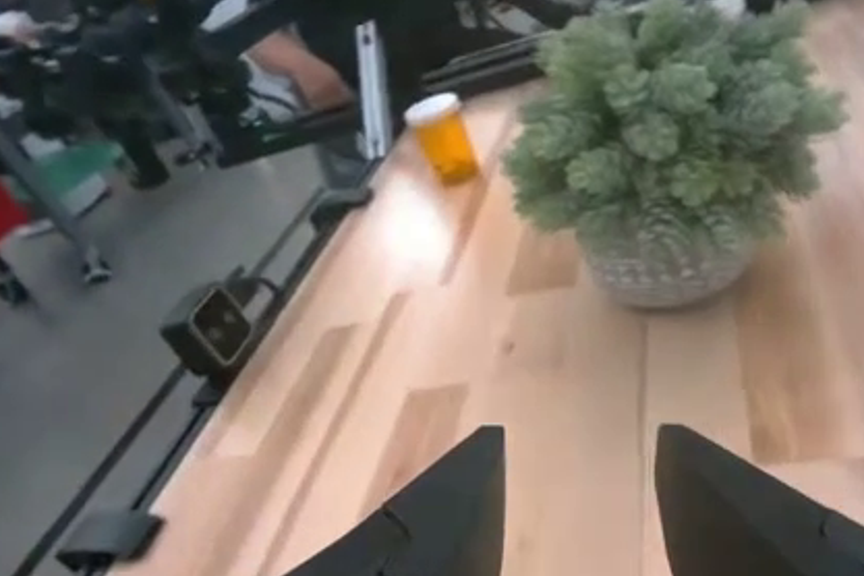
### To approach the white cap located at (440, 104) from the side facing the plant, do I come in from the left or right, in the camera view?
Right

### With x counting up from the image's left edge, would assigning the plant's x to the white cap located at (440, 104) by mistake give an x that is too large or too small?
Too large

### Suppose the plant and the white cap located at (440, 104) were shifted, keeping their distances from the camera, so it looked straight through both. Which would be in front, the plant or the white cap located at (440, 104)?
The plant

